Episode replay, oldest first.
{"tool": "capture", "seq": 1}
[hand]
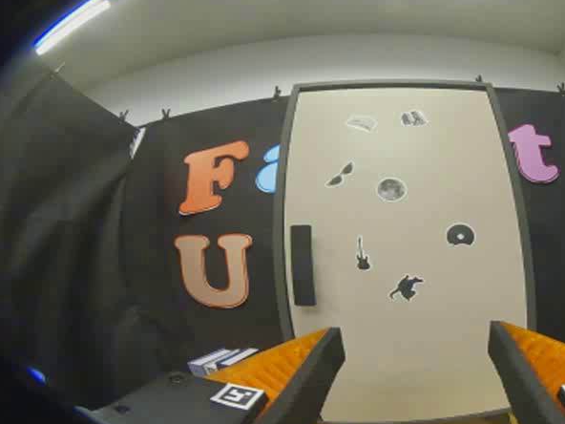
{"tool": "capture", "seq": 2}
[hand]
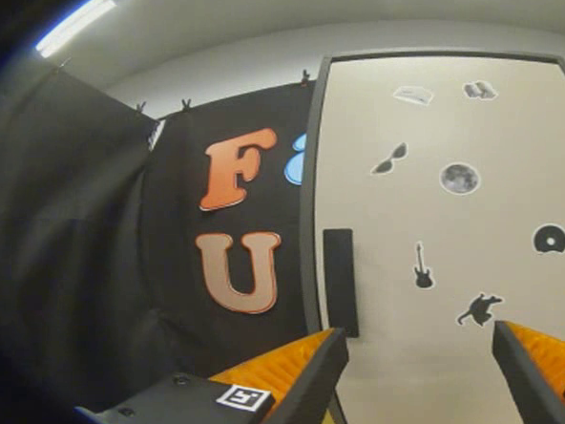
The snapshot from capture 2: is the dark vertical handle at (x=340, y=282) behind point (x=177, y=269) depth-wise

No.

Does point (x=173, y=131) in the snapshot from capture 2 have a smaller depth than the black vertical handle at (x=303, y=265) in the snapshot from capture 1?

No.

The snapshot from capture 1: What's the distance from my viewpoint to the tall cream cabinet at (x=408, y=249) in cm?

42.9

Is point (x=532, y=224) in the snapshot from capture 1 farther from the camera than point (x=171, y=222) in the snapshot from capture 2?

No.

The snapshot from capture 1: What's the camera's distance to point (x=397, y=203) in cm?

45.2

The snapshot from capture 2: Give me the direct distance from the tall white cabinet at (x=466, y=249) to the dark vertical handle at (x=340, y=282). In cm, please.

14.3

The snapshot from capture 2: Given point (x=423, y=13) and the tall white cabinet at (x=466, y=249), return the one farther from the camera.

point (x=423, y=13)

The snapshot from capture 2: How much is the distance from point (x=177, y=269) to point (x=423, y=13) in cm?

214.0

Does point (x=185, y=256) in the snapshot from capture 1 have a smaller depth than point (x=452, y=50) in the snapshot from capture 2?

No.

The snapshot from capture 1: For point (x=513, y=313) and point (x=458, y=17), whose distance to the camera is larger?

point (x=458, y=17)

